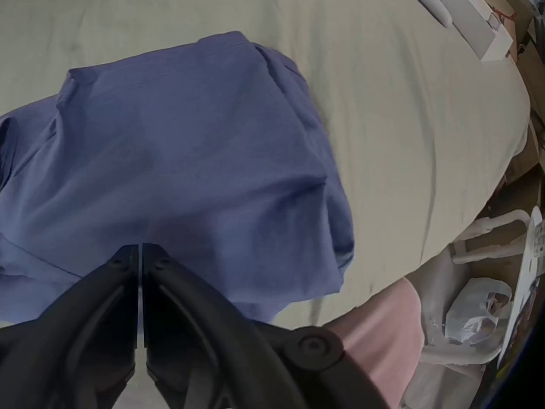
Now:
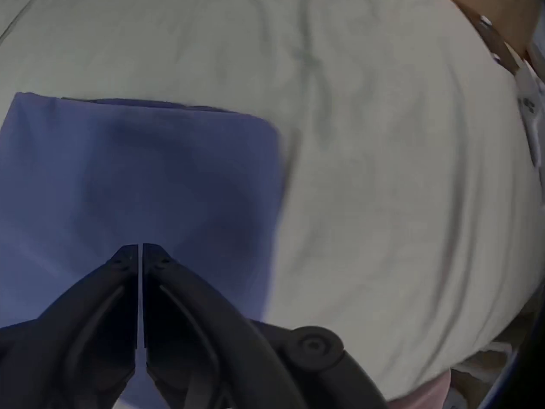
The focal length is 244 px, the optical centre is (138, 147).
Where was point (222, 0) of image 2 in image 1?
[28, 28]
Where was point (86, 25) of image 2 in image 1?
out of view
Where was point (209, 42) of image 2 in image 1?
[11, 64]
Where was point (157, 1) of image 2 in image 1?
out of view
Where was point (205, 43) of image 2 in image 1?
[9, 67]
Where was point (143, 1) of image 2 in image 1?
out of view
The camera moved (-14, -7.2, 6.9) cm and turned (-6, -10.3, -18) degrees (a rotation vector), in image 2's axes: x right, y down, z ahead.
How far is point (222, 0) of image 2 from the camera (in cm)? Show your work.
In image 1: (28, 28)
Lens distortion: too large to triangulate
Depth by eye ~ 24.4 cm
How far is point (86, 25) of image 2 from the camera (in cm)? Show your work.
In image 1: out of view, so can't triangulate
Depth by eye ~ 29.8 cm
